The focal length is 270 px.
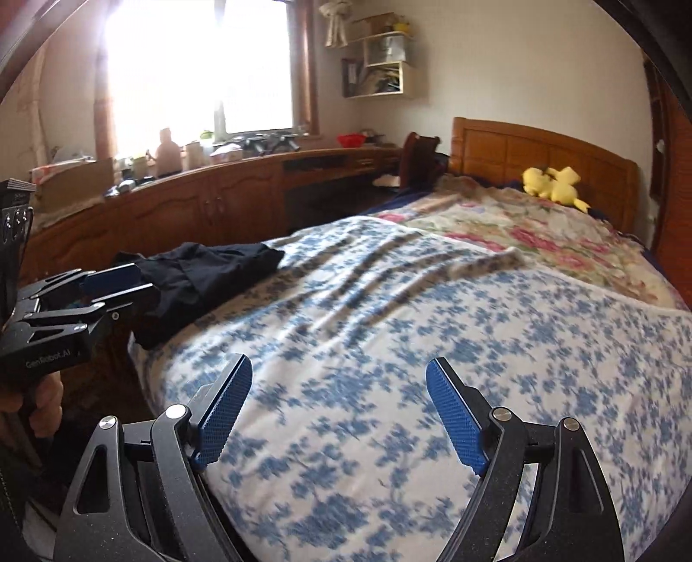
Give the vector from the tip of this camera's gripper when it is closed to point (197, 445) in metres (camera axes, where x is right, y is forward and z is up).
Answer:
(-0.046, -0.064, -0.014)

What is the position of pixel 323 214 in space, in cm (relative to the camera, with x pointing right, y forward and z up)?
(-8.5, 145.8, 40.5)

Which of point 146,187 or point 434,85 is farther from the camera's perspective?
point 434,85

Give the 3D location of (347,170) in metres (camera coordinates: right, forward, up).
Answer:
(0.061, 1.576, 0.731)

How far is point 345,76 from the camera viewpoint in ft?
5.57

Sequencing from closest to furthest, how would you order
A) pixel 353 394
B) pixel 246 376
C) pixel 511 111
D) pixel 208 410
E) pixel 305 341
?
pixel 208 410 < pixel 246 376 < pixel 353 394 < pixel 305 341 < pixel 511 111

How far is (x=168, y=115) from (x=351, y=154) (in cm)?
116.7

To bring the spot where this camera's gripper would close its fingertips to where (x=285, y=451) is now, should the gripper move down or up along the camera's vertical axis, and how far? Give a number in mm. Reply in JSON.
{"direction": "down", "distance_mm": 128}

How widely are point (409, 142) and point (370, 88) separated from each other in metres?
1.02

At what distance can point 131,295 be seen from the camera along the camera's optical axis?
0.14 m

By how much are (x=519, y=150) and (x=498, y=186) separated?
1.239 ft

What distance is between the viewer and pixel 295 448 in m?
0.23

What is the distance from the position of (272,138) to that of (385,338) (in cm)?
139.4

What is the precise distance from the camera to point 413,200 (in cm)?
118.3

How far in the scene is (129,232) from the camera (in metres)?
0.74

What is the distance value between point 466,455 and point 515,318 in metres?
0.46

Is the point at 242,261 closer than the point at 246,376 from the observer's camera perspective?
No

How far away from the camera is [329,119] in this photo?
1.80 meters

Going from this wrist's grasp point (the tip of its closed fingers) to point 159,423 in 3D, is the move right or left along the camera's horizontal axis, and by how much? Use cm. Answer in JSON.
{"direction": "left", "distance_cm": 6.0}

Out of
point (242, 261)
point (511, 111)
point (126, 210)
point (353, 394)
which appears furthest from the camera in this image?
point (511, 111)

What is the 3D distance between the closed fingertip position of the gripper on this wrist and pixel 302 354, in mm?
254

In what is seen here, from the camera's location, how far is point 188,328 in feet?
1.35

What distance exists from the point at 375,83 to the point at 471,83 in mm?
756

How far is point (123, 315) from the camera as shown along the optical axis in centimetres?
12.7

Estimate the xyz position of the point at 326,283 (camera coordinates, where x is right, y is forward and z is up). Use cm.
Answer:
(-2.4, 55.4, 0.5)

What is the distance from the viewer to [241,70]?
1.23m
